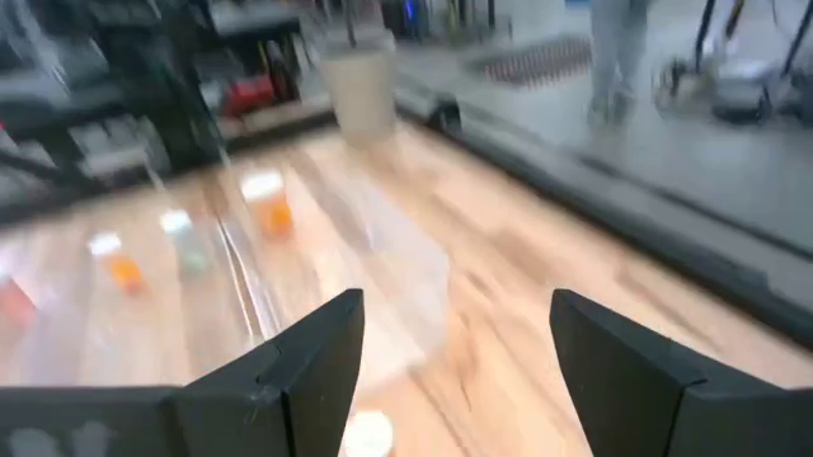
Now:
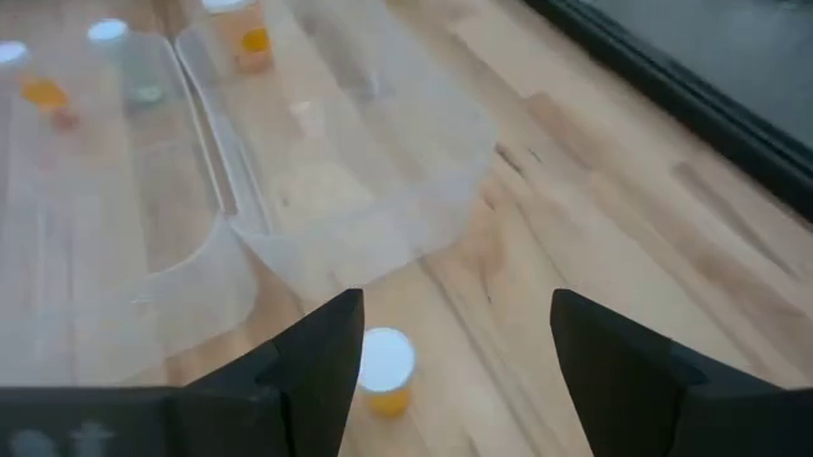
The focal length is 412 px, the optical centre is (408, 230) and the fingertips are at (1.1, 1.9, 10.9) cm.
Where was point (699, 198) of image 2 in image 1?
[637, 296]
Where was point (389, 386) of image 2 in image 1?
[372, 455]
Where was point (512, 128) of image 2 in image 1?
[481, 260]
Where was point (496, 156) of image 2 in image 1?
[469, 284]
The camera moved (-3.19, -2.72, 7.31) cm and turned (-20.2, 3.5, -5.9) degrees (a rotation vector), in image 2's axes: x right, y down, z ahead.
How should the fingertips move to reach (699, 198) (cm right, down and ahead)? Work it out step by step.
In image 1: (637, 296)
Lens distortion: small
Without the rotation = (637, 296) rotated by (20.2, -3.5, 5.9) degrees = (604, 171)
Shift in x = 604 - 699 = -95 px
Pixels from centre = 604 - 408 = 196 px
Depth = (focal length * move right - pixels from centre * move ahead) / shift = (412 * (-3.19) - 196 * 7.31) / (-95) = (-1314.28 - 1432.76) / (-95) = -2747.04 / (-95) = 28.9 cm
Right of the camera ~ 20.7 cm
Down from the camera ~ -2.3 cm
From the fingertips = (right, down, depth) - fingertips = (20.7, -2.3, 28.9) - (1.1, 1.9, 10.9) = (19.6, -4.2, 18.0) cm
Would closing now pinch that exact spot? no
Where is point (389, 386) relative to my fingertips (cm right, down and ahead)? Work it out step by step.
In image 1: (372, 455)
Lens distortion: small
Without the rotation = (372, 455) rotated by (20.2, -3.5, 5.9) degrees = (338, 287)
Shift in y = 287 - 386 = -99 px
Pixels from centre = 287 - 230 = 57 px
Depth = (focal length * move down - pixels from centre * move ahead) / shift = (412 * (-2.72) - 57 * 7.31) / (-99) = (-1120.64 - 416.67) / (-99) = -1537.31 / (-99) = 15.5 cm
Right of the camera = (x - centre x) * depth / focal length = (389 - 408) * 15.5 / 412 = -0.7 cm
Down from the camera = (y - centre y) * depth / focal length = (386 - 230) * 15.5 / 412 = 5.9 cm
From the fingertips = (right, down, depth) - fingertips = (-0.7, 5.9, 15.5) - (1.1, 1.9, 10.9) = (-1.8, 4.0, 4.6) cm
Would closing now pinch that exact spot? no
